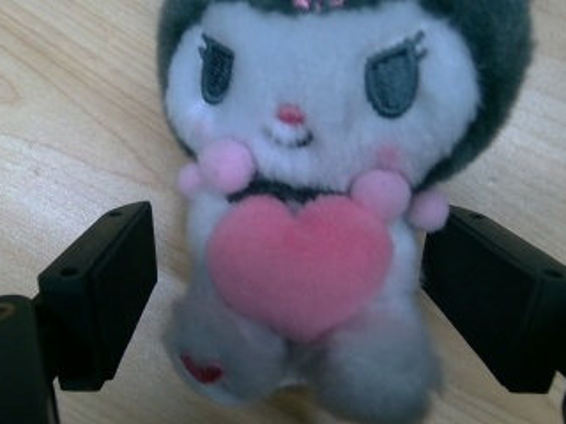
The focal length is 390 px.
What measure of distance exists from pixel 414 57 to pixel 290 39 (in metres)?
0.020

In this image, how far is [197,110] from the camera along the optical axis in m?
0.061

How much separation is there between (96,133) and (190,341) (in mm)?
76

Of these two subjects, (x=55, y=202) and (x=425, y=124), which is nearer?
(x=425, y=124)

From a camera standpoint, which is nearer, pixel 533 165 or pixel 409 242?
pixel 409 242

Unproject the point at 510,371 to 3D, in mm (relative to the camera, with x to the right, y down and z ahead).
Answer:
(41, 29, 72)

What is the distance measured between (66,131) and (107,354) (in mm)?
72

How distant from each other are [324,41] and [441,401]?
0.359ft

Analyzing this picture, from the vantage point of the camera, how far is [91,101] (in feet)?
0.354

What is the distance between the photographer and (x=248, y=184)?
6.1 cm

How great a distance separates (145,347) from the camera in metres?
0.114

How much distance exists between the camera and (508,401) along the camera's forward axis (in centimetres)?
11.9

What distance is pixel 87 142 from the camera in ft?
0.356

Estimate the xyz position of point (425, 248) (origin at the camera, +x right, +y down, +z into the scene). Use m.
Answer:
(0.034, 0.009, 0.095)

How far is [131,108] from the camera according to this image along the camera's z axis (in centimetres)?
10.8

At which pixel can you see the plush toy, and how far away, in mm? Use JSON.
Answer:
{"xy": [308, 219], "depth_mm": 58}

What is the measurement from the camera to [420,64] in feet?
0.211
